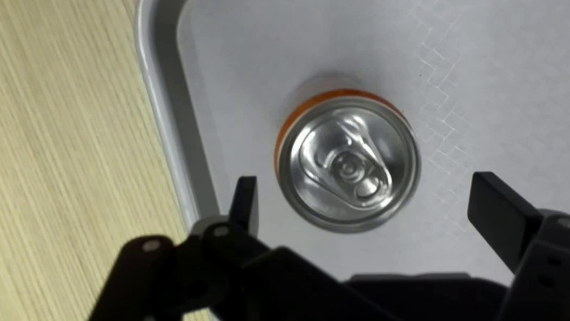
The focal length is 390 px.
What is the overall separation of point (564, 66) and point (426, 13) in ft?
0.294

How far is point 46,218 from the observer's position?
277mm

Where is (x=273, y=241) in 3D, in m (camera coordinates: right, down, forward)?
(-0.008, 0.055, 0.272)

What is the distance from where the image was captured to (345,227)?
6.22 inches

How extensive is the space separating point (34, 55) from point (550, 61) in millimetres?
316

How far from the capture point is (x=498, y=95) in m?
0.239

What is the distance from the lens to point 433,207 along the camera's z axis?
260 millimetres

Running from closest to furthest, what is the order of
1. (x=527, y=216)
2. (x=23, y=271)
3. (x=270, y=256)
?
(x=270, y=256) → (x=527, y=216) → (x=23, y=271)

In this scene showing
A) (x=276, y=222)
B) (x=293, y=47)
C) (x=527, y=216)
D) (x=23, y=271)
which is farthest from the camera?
(x=23, y=271)

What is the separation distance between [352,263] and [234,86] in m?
0.144

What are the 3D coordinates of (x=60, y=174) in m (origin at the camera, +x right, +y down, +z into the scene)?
(-0.151, 0.009, 0.268)

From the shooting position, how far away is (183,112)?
0.805 ft

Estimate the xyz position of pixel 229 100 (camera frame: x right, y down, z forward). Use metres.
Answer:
(-0.035, -0.038, 0.247)

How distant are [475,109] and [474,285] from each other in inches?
7.04

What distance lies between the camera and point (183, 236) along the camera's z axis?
0.277m

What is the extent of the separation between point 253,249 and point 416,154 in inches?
3.00

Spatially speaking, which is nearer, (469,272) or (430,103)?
(430,103)

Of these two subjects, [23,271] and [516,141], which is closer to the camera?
[516,141]

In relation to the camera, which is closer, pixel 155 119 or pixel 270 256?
pixel 270 256

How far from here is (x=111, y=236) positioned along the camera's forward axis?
0.279m

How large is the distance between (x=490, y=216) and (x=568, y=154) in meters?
0.149

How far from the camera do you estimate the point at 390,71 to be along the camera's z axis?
23.8 centimetres

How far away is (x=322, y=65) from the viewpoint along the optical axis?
0.239 meters
